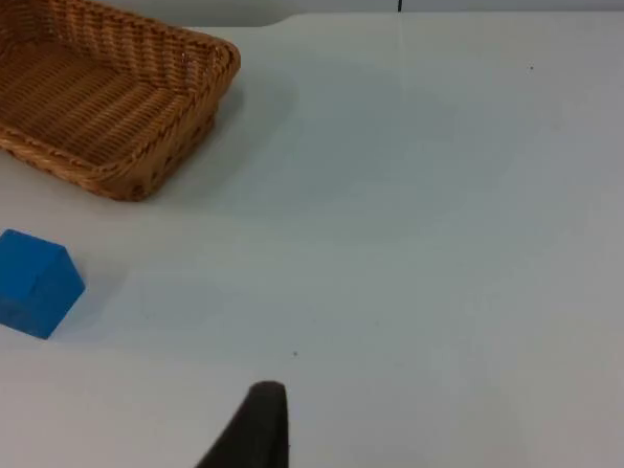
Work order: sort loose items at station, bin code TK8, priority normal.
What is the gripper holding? Nothing
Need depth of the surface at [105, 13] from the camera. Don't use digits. twenty-four inches
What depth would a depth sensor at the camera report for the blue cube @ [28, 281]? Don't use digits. seventeen inches
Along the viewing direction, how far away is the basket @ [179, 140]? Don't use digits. twenty-one inches
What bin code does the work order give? The work order gives bin code TK8.
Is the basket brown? Yes, it is
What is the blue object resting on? A pale, flat surface
